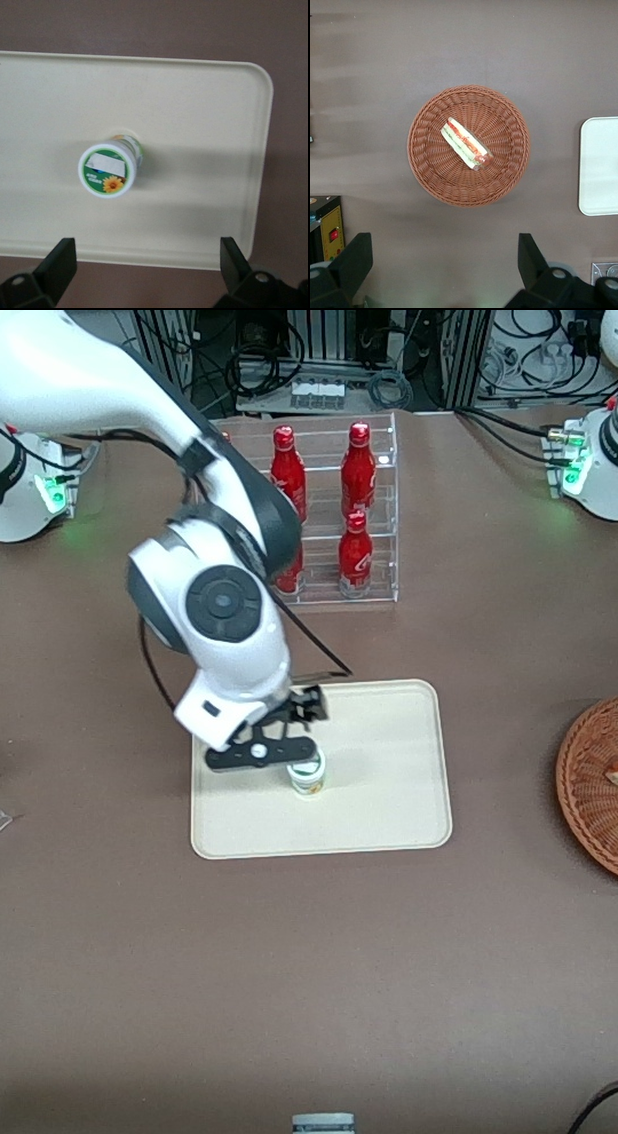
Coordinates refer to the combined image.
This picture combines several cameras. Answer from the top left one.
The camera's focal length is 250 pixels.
Where does the tray located at [213, 128] lie vertically with respect to the gripper's line of approach, according to the wrist camera? Report lengths in cm.
Answer:
6.5 centimetres up in the tool frame.
Looking at the image, how far left or right of the fingertips is the tray located at [213, 128]? Report lengths in cm.
Answer:
Roughly 6.9 centimetres to the right.
The tray located at [213, 128]: how far in front of the fingers, along the direction the hand points? Report lengths in cm.
Answer:
The tray located at [213, 128]: 16.2 centimetres.
